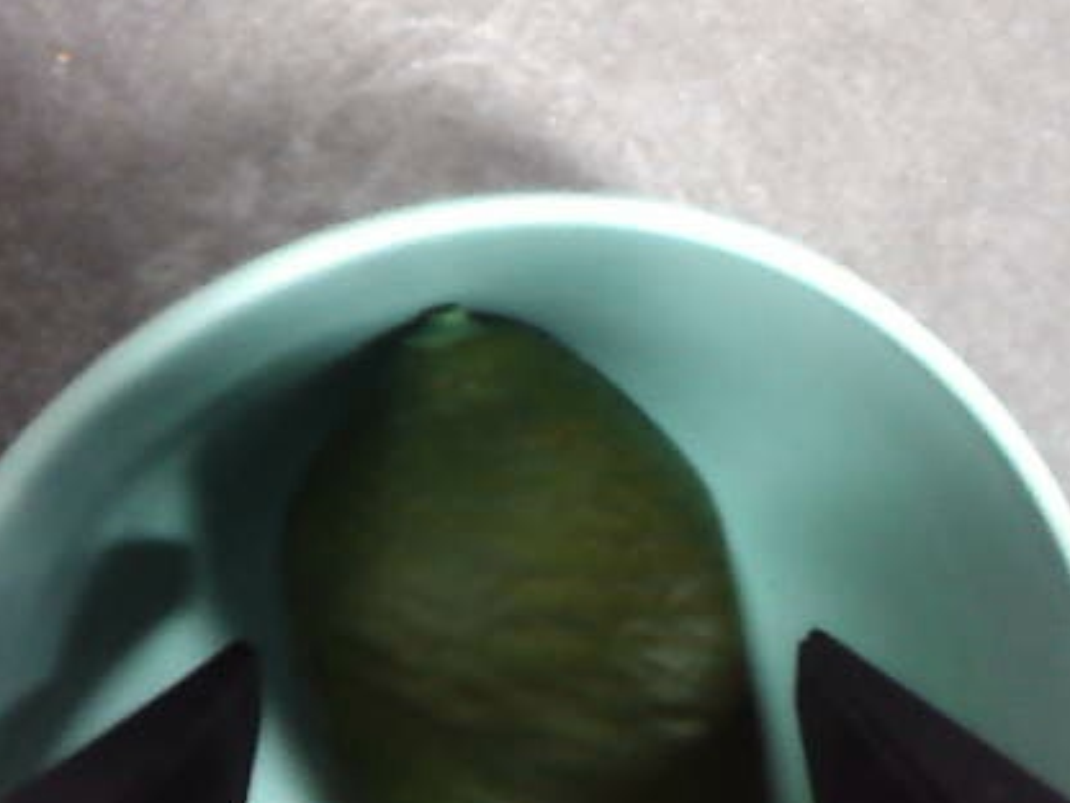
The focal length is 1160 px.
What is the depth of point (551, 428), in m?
0.121
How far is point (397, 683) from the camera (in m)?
0.113
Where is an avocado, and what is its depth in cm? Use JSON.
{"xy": [523, 665], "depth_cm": 11.1}
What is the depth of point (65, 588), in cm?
11.6
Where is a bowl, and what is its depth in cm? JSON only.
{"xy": [893, 516], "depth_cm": 13.7}
